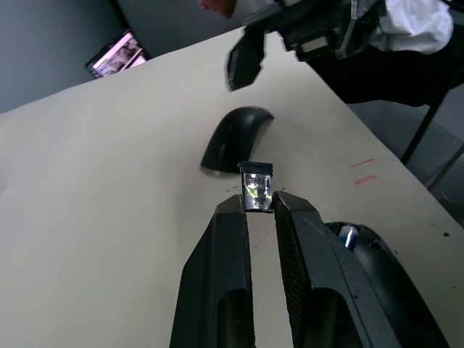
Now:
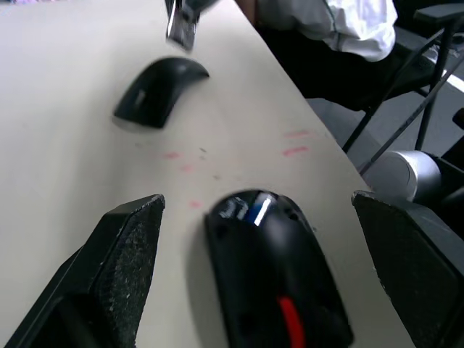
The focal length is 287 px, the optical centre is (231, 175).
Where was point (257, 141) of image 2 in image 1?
[328, 174]
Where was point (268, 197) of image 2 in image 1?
[351, 229]
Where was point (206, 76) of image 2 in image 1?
[272, 118]
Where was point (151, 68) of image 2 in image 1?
[226, 119]
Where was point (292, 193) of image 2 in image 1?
[369, 222]
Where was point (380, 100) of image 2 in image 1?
[445, 91]
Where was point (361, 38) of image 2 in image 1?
[413, 34]
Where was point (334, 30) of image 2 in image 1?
[381, 32]
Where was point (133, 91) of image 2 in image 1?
[215, 142]
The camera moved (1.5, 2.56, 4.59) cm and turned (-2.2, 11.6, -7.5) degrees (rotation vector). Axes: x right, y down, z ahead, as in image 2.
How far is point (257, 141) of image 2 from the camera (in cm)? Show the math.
In image 1: (328, 174)
Lens distortion: small
With the camera's turn undone = (328, 174) rotated by (2.2, -11.6, 7.5) degrees = (267, 172)
Parallax in y = 172 - 141 = 31 px
Pixels from centre = 172 - 175 = -3 px
Depth = (focal length * move down - pixels from centre * move ahead) / parallax = (287 * 2.56 - (-3) * 4.59) / 31 = (734.72 - (-13.77)) / 31 = 748.49 / 31 = 24.1 cm
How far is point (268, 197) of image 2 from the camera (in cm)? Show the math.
In image 1: (351, 229)
Lens distortion: small
With the camera's turn undone = (351, 229) rotated by (2.2, -11.6, 7.5) degrees = (280, 225)
Parallax in y = 225 - 197 = 28 px
Pixels from centre = 225 - 175 = 50 px
Depth = (focal length * move down - pixels from centre * move ahead) / parallax = (287 * 2.56 - 50 * 4.59) / 28 = (734.72 - 229.5) / 28 = 505.22 / 28 = 18.0 cm
